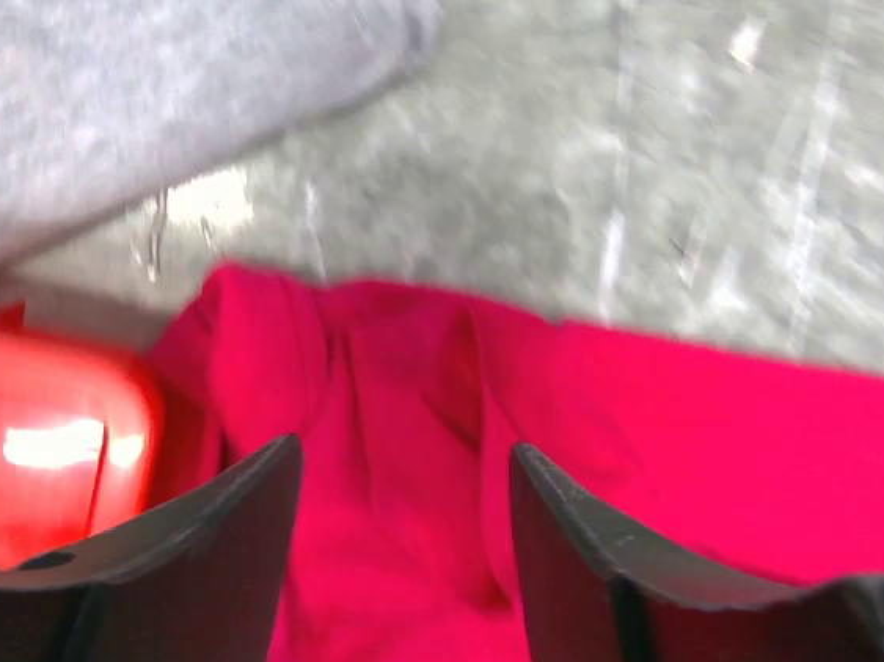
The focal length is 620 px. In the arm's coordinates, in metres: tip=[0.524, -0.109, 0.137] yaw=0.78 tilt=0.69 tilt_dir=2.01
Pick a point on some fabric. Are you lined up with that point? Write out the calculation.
Fabric: at (781, 469)
Where the gripper would land if lowered straight down: (348, 368)
Error right in the picture: about 0.227 m
Error up in the picture: about -0.067 m
Picture right, in the arm's axes = (cos(yaw), sin(yaw)) = (cos(0.78), sin(0.78)) = (0.711, 0.703)
Picture up, in the arm's axes = (-sin(yaw), cos(yaw)) = (-0.703, 0.711)
Move = error right * picture right + error up * picture up = 0.227 * (0.711, 0.703) + (-0.067) * (-0.703, 0.711) = (0.208, 0.112) m
Goal = tip + move = (0.524, -0.109) + (0.208, 0.112) = (0.732, 0.003) m
Distance to move = sqrt(0.208^2 + 0.112^2) = 0.236 m
Lined up (within 0.02 m)? 0.236 >= 0.02, so no
